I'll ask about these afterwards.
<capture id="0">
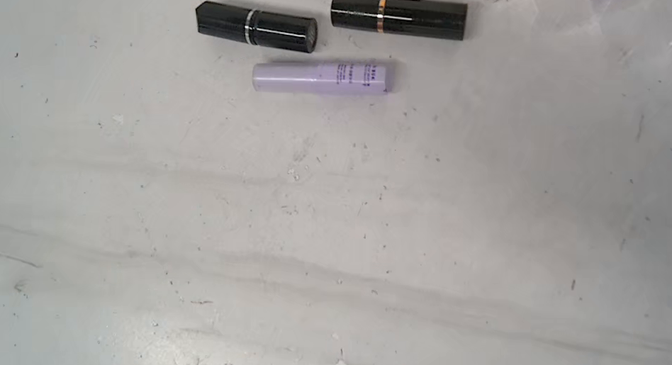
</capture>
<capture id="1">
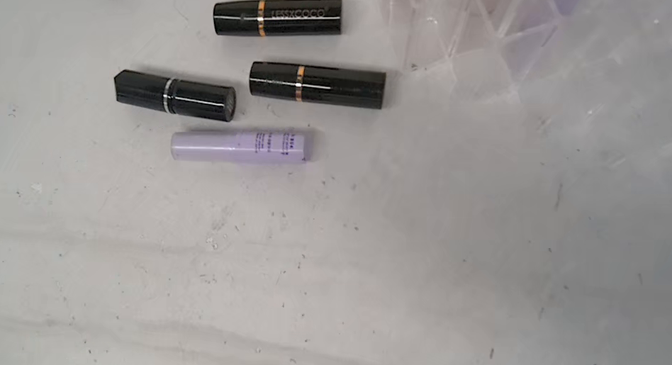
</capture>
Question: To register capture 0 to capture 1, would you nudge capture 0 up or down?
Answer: Down.

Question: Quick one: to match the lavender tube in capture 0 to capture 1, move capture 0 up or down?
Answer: Down.

